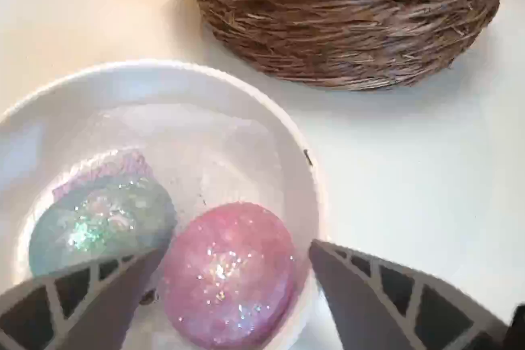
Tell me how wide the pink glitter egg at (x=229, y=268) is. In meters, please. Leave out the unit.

0.042

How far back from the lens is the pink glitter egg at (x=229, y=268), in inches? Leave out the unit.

4.5

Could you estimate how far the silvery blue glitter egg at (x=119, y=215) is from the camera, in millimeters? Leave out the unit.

124

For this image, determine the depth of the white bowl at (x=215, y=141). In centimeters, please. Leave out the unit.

17.6

